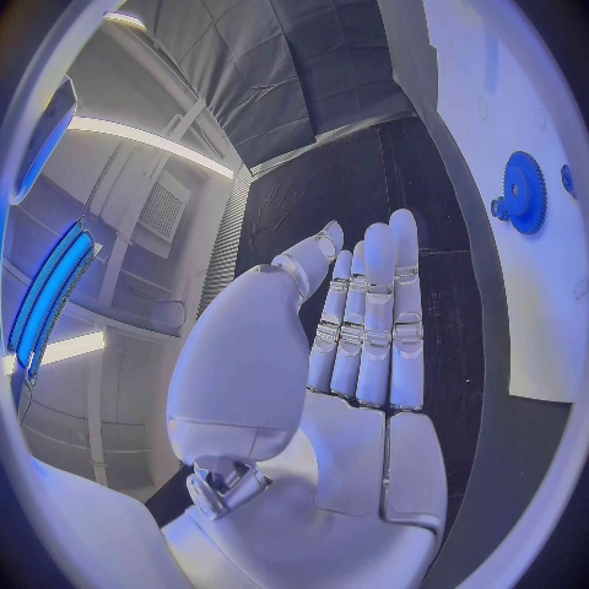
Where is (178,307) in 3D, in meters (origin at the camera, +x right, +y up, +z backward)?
(-1.194, -0.101, -1.423)

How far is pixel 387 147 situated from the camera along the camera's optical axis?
2.489 ft

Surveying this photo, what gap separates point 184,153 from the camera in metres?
1.179

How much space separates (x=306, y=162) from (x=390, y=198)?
2.237ft

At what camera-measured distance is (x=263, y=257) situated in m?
1.041

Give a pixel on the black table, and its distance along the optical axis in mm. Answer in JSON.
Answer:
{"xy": [333, 184], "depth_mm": 896}

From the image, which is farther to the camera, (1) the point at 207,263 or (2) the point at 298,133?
(1) the point at 207,263

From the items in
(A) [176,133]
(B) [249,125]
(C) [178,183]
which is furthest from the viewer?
(C) [178,183]

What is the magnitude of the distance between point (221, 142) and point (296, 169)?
185.5 centimetres

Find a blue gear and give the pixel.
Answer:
(524, 192)

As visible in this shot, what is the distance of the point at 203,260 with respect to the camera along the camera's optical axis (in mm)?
1490

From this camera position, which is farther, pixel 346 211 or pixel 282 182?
pixel 282 182

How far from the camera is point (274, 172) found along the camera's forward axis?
4.138ft

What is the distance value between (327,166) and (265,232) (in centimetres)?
54.4

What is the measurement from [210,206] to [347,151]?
164.0 cm

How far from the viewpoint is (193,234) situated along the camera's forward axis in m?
1.737

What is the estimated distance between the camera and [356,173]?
2.720 ft

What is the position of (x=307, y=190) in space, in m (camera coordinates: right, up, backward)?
(0.063, 0.535, -0.992)

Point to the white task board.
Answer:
[515, 111]

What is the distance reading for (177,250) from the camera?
5.523 ft
